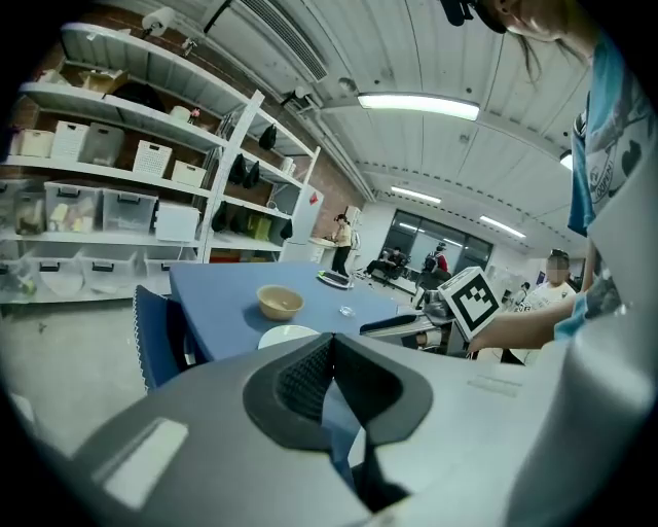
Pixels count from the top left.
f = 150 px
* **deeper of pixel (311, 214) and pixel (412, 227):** Pixel (412, 227)
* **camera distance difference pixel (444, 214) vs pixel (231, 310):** 4.01 m
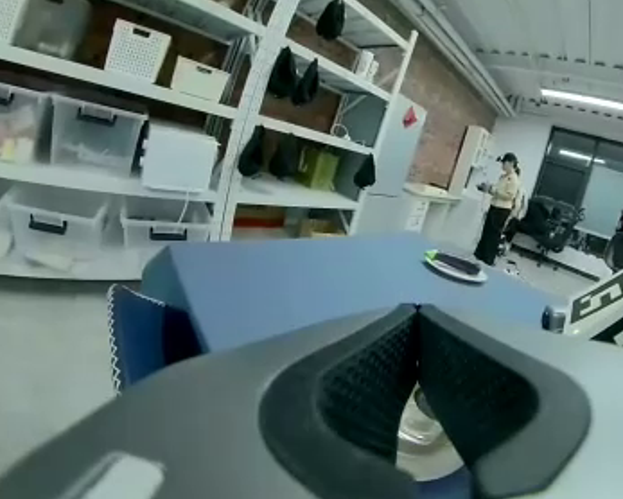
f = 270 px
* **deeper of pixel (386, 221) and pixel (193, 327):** Pixel (386, 221)
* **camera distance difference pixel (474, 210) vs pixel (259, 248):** 2.60 m
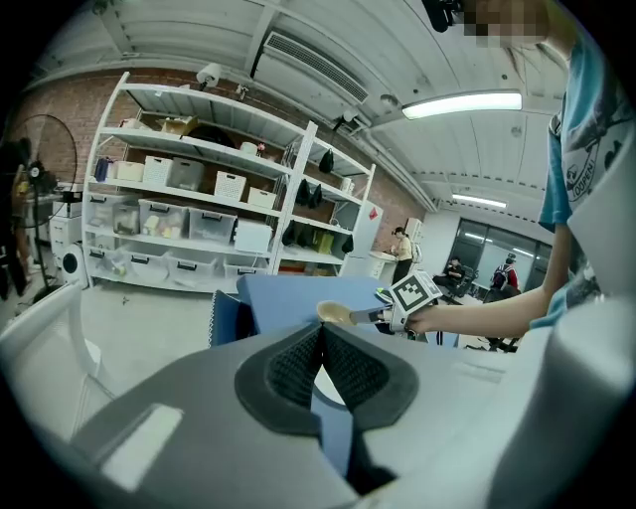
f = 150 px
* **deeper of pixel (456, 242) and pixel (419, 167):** Pixel (456, 242)
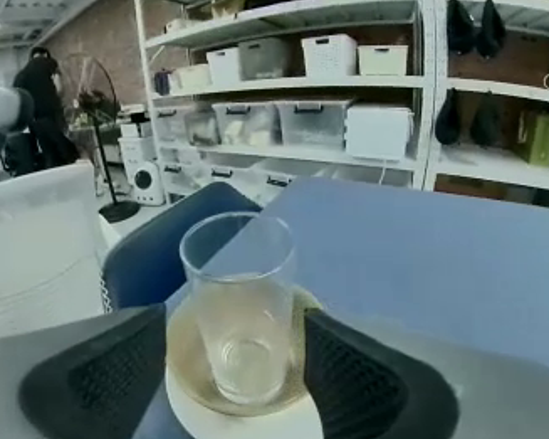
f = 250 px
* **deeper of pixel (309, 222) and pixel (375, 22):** Pixel (375, 22)
